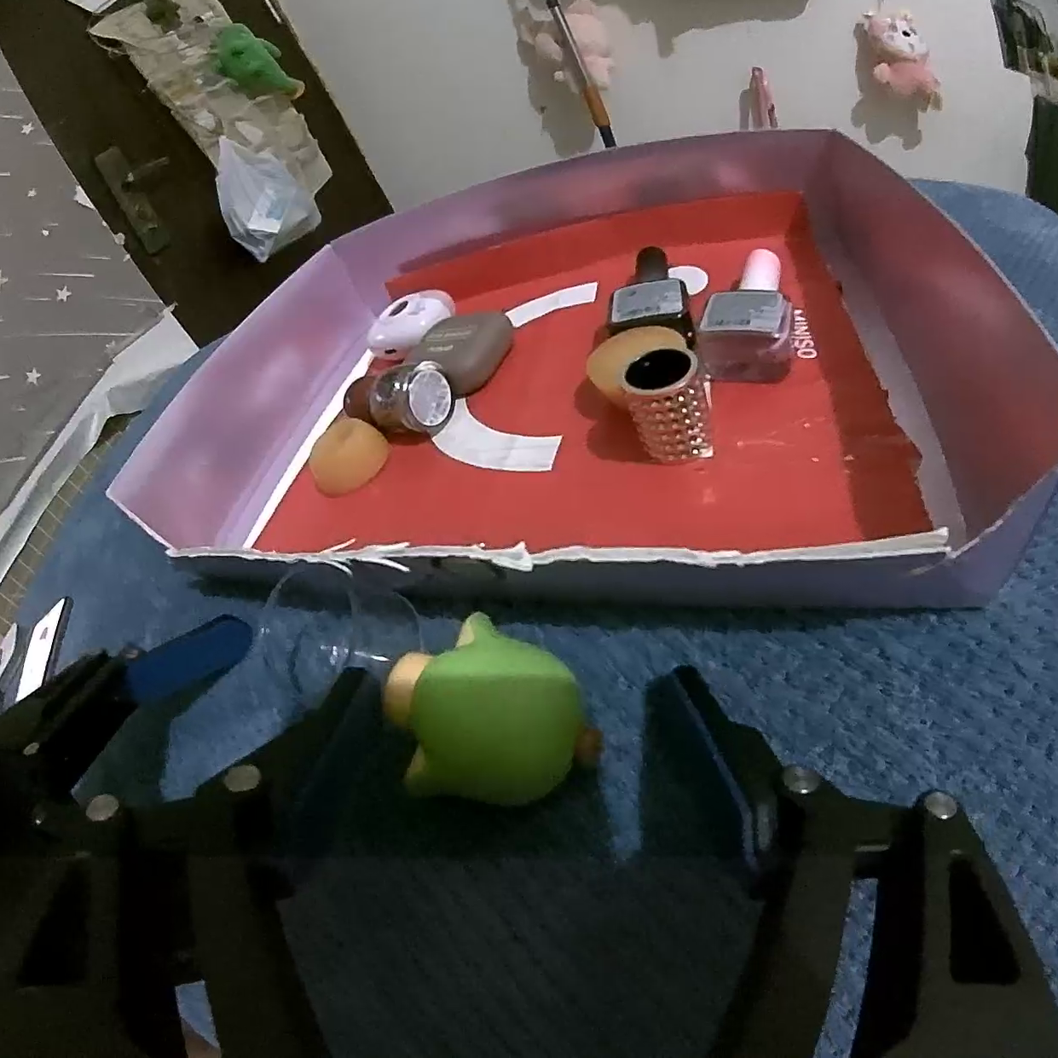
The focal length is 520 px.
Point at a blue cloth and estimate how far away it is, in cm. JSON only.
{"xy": [579, 925], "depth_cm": 9.5}
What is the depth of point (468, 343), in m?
0.226
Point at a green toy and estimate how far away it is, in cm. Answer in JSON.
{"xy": [494, 714], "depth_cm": 10.5}
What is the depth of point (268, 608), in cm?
19.8
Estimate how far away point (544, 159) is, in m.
1.089
